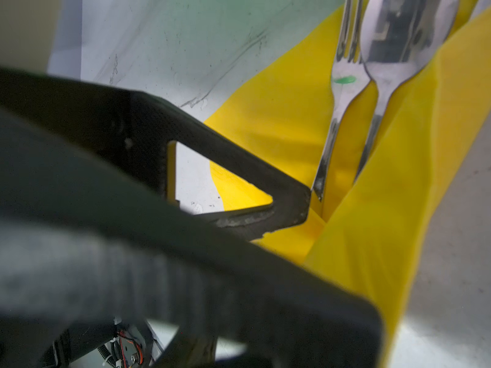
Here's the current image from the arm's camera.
<question>Relative to the claw's center line in the wrist camera, how far up or down is the fork? In centimetres, please.</question>
<answer>Go 8.2 centimetres up.</answer>
<question>What's the lateral misalignment of the fork relative to the jaws? In centimetres, please.</question>
<answer>About 5.0 centimetres to the right, I think.</answer>
<question>To center the spoon at <404, 27> on the gripper's axis, what sideways and vertical motion is required? In centimetres, please.</question>
<answer>Go 6.5 centimetres to the right and 10.2 centimetres up.</answer>
